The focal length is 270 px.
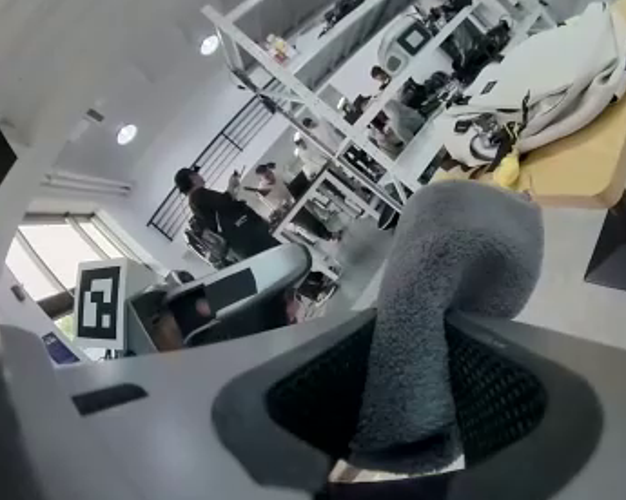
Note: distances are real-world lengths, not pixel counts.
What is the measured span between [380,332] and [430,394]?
0.032 meters

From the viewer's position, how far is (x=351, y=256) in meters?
2.889

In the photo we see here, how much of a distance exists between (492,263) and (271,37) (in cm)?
149.8

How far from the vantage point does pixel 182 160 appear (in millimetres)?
6386

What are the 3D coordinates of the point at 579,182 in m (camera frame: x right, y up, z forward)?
(0.325, 0.068, 0.227)

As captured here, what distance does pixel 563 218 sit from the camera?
92.3 cm

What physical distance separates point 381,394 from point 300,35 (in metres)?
2.220

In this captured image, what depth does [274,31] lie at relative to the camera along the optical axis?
1497 mm

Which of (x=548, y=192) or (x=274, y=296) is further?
(x=548, y=192)

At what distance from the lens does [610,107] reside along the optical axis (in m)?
0.197

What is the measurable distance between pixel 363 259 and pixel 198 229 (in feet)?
4.691

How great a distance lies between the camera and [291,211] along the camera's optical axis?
8.602 feet

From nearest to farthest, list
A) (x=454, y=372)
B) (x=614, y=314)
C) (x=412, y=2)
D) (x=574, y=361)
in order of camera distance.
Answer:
(x=574, y=361), (x=454, y=372), (x=614, y=314), (x=412, y=2)

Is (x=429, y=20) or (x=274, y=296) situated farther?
(x=429, y=20)

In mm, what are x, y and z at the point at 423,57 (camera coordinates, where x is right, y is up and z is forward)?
(548, 1050, 1167)

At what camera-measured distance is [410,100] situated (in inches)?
126.85

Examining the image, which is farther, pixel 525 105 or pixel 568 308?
pixel 568 308

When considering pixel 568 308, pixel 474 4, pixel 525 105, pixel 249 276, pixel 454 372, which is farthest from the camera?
pixel 474 4

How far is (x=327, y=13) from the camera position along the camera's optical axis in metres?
1.198

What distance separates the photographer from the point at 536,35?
350mm

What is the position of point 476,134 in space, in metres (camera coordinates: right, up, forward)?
(0.312, 0.220, 0.437)

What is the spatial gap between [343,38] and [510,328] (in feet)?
5.825

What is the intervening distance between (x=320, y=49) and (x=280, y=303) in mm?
1376
